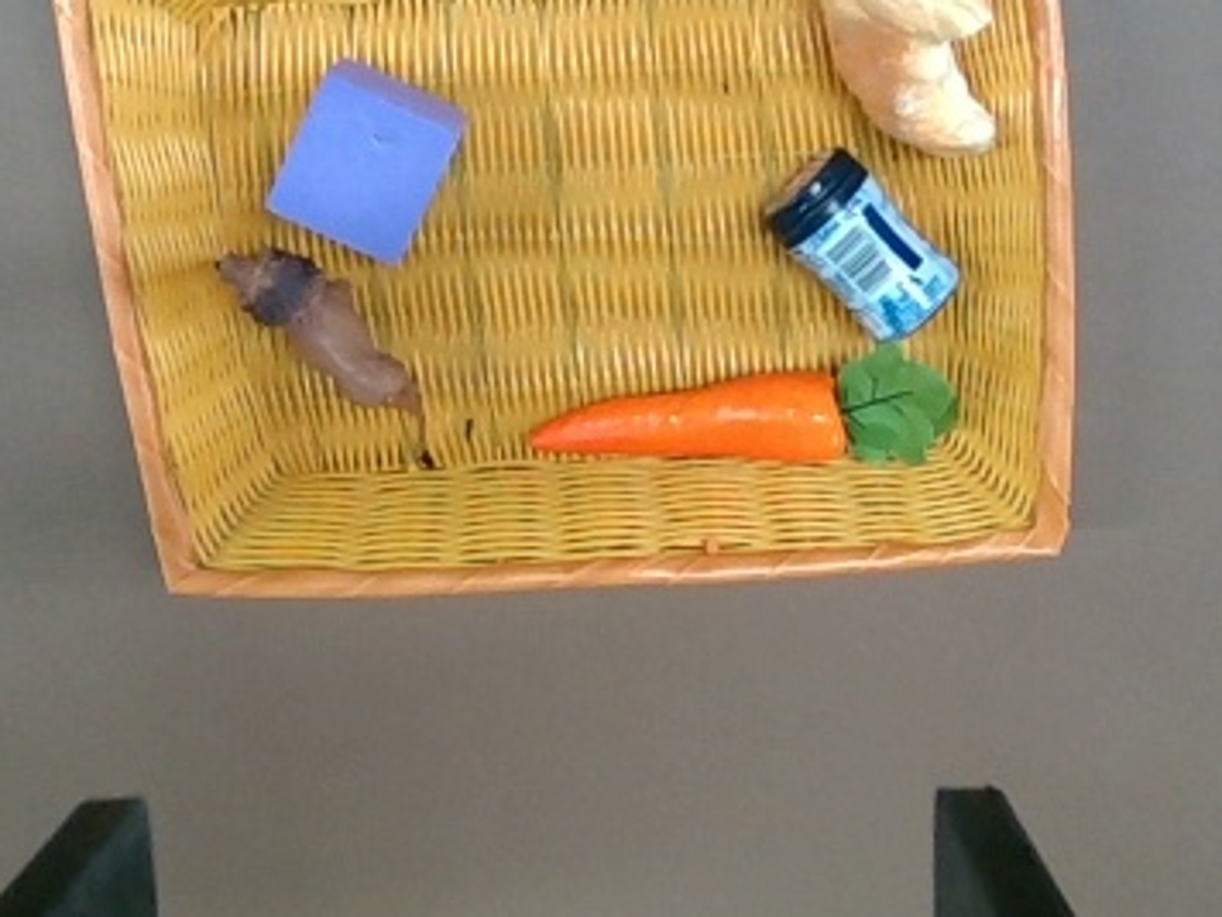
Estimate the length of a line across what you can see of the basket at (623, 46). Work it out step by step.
Real span ≈ 39.2 cm
Edge pixels: (100, 270), (1069, 209)
Apparent span = sqrt((1069 - 100)^2 + (270 - 209)^2) = 971 px
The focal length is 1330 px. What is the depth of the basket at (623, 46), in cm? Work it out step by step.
Distance from the camera = focal length * real span / apparent span = 1330 * 39.2 / 971 = 53.7 cm
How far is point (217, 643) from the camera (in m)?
0.641
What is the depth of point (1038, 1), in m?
0.520
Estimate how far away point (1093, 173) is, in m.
0.592
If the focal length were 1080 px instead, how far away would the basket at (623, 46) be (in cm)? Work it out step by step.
Distance from the camera = focal length * real span / apparent span = 1080 * 39.2 / 971 = 43.6 cm
